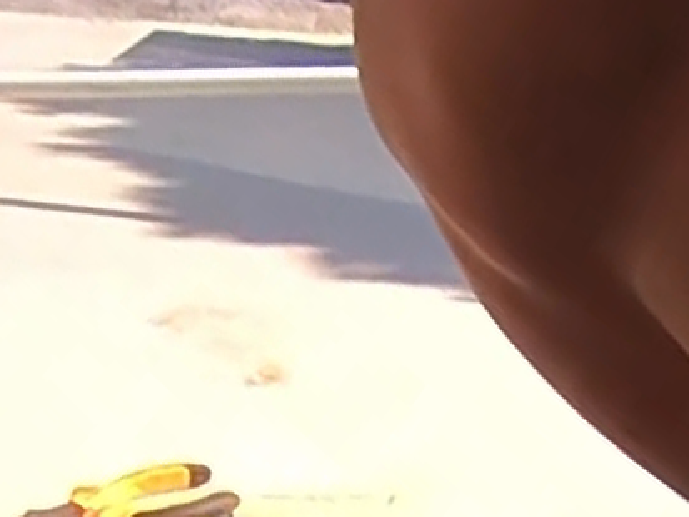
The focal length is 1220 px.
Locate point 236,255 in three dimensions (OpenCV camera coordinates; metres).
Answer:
(-0.105, -0.002, 1.180)

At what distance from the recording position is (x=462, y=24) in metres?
0.239

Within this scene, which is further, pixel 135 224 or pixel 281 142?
pixel 281 142

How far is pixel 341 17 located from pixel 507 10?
7.303ft

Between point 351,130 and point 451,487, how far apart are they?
670 mm

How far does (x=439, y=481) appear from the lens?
88.5 centimetres

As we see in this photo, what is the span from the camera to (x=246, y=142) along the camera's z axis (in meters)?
1.447

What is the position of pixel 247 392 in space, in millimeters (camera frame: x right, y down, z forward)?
(-72, 100, 905)

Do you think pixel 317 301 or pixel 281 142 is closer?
pixel 317 301

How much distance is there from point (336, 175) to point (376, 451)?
591 millimetres

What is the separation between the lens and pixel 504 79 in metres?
0.242

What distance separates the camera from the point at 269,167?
142.4 centimetres

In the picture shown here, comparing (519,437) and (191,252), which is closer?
(519,437)

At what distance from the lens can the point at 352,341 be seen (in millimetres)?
998

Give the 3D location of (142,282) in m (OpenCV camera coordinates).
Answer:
(-0.192, 0.023, 1.156)

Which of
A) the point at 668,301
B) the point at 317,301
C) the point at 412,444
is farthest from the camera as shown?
the point at 317,301

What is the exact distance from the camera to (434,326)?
1017 millimetres

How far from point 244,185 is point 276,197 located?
0.126ft

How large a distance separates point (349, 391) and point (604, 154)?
0.703 meters

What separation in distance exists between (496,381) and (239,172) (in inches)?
21.26

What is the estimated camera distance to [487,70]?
0.242 meters

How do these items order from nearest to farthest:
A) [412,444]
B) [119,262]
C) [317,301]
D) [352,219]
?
[412,444], [317,301], [119,262], [352,219]

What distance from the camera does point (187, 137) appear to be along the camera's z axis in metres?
1.454
